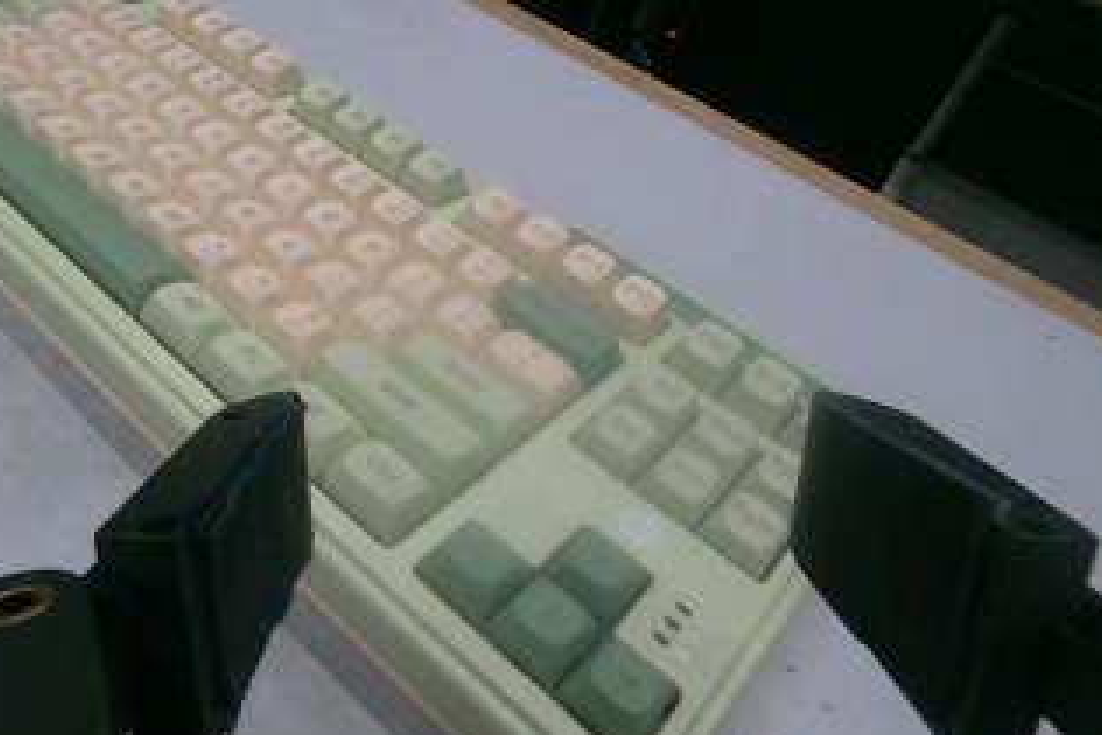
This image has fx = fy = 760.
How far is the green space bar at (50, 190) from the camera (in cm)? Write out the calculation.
True span ≈ 1.6 cm
Edge pixels: (28, 215), (66, 174)
Span in pixels = √((66 - 28)² + (215 - 174)²) = 56 px
Depth = focal length · true span / span in pixels = 760 · 1.6 / 56 = 21.7 cm
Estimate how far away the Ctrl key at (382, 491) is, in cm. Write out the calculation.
True span ≈ 2.1 cm
Edge pixels: (347, 455), (413, 522)
Span in pixels = √((413 - 347)² + (522 - 455)²) = 94 px
Depth = focal length · true span / span in pixels = 760 · 2.1 / 94 = 17.0 cm
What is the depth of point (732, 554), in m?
0.18
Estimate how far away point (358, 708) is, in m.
0.16
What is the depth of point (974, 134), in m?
1.40
